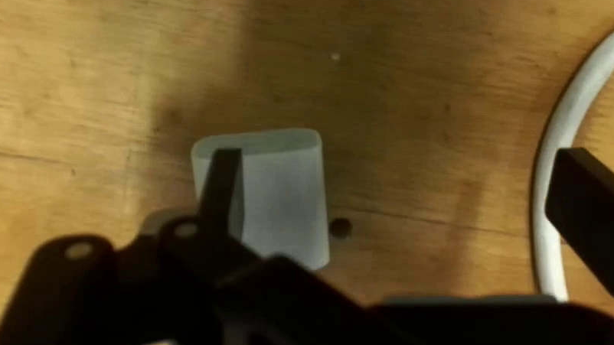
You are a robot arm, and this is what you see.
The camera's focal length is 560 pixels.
<question>how far away is the point at (264, 137) from the camera in this shot
In cm, please. No need to be exact. Reply in plain English.</question>
<answer>It's 19 cm away.</answer>
<question>What distance is there between the point at (291, 213) and the point at (145, 148) (cm)? No need to be exact. Reply in plain English.</question>
<answer>6 cm or so.</answer>
<question>quick check: the point at (328, 157) or the point at (291, 213) closer to cam? Reply in plain English.</question>
<answer>Looks like the point at (291, 213).</answer>
<question>Estimate the distance from the camera to the point at (106, 114). In cm, please. No need to be exact. Reply in plain English.</question>
<answer>It's 19 cm away.</answer>
<question>Tell me the distance from the camera to the point at (384, 43). In cm, please. No need to be exact. Reply in plain English.</question>
<answer>That's 19 cm.</answer>
